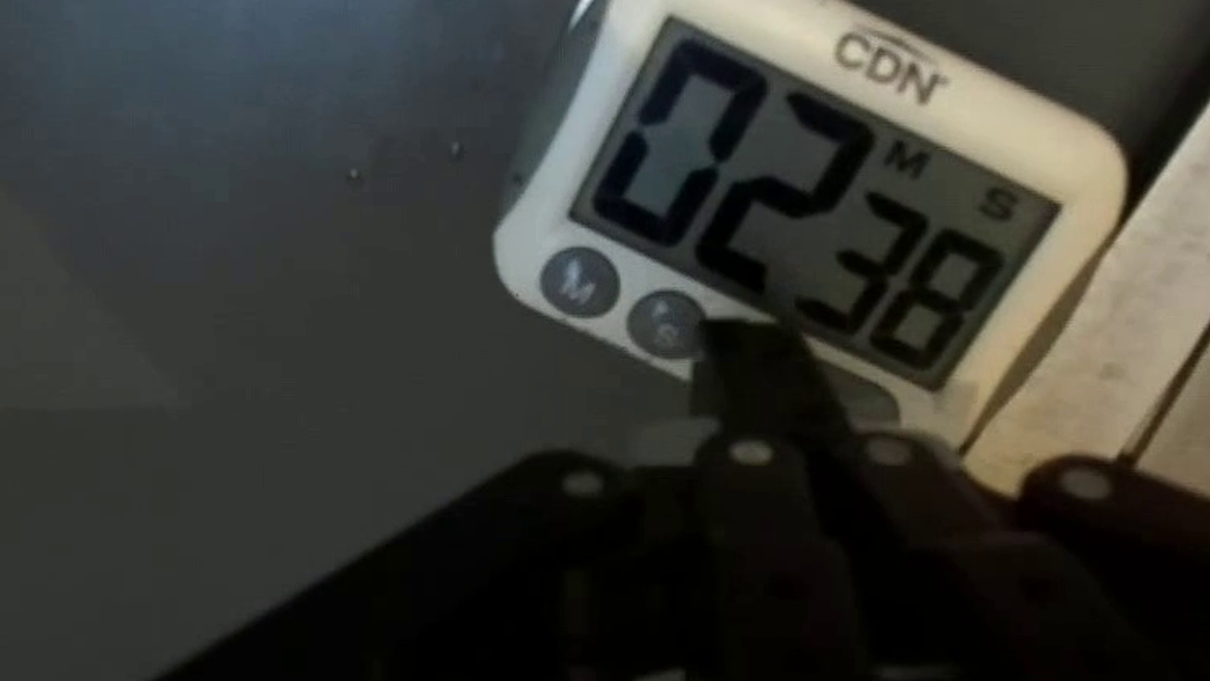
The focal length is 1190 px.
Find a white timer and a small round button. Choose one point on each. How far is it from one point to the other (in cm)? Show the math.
White timer: at (787, 170), depth ≈ 17.4 cm
Small round button: at (577, 281), depth ≈ 18.0 cm
Difference across the image ≈ 3.4 cm
Depth difference = 18.0 - 17.4 = 0.6 cm
Total distance = √(difference across the image² + depth difference²) = √(3.4² + 0.6²) = 3.5 cm
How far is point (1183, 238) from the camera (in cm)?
18.5
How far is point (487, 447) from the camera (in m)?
0.223
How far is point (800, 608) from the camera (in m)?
0.094
